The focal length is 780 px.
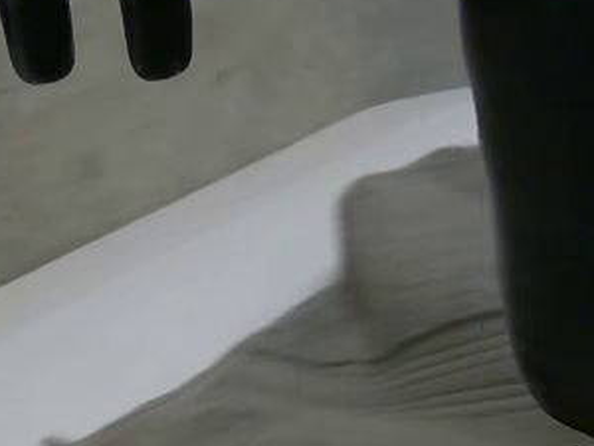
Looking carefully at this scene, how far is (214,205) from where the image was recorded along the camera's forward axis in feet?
2.500

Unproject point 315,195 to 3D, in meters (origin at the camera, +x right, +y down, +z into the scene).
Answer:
(0.014, -0.023, 0.688)

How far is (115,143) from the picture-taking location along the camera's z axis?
794 millimetres

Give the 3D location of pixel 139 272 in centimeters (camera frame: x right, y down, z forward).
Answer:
(-12.5, 3.9, 60.7)

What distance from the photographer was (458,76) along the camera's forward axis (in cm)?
121.0

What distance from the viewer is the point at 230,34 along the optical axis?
2.975 feet

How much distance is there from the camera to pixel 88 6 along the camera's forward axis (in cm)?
77.4

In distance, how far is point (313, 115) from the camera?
3.281 ft

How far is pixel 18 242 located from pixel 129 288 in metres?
0.200

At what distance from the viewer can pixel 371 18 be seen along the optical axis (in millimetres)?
1076

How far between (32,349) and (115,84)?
1.230ft

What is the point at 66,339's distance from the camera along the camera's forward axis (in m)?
0.497

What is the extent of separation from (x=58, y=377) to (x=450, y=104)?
0.607 metres

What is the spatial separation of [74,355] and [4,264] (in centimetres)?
27.3

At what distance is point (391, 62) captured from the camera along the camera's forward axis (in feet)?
3.624

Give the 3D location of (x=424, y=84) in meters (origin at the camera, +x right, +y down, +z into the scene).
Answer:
(0.173, -0.192, 1.156)
